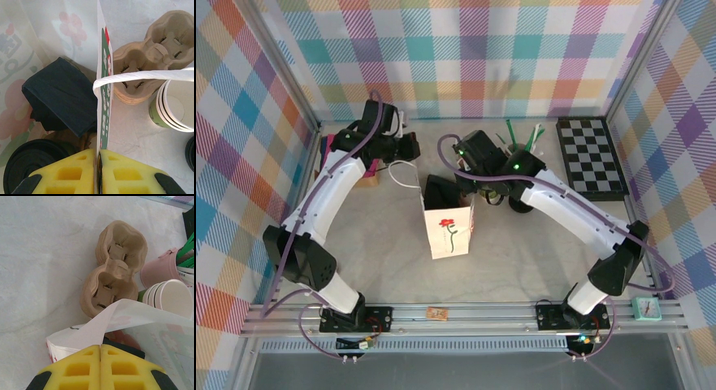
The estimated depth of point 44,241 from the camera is 343 millimeters.
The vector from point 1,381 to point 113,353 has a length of 292 millimeters.
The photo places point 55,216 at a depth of 362 millimeters.
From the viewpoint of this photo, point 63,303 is 342 millimeters away.
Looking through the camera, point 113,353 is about 80 millimeters away.
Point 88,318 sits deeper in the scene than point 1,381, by 85 millimeters.
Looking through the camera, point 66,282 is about 351 millimeters away.
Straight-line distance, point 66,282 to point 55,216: 154 millimeters.
